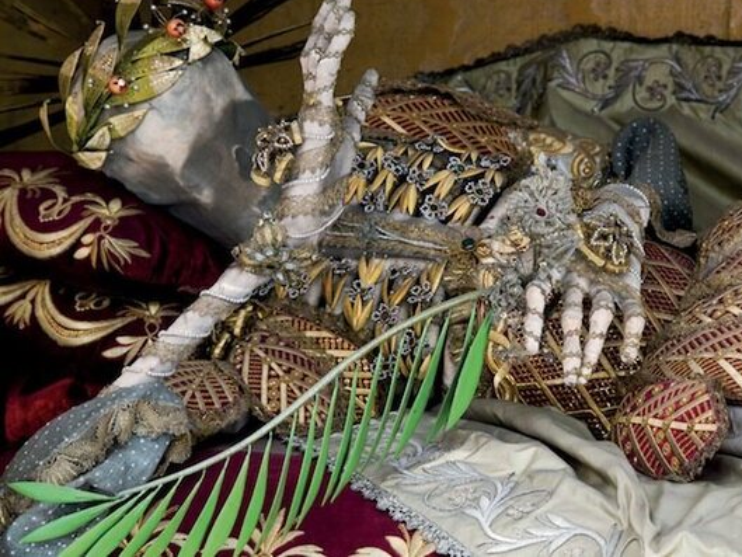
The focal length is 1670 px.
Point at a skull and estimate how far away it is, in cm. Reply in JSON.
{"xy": [197, 150], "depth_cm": 147.4}
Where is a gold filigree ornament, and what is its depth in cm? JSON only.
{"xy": [131, 69], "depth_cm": 143.2}
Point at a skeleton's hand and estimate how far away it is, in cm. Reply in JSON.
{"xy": [326, 124], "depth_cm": 138.3}
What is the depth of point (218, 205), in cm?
150.6
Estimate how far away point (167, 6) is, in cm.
147.7
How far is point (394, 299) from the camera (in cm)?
151.5
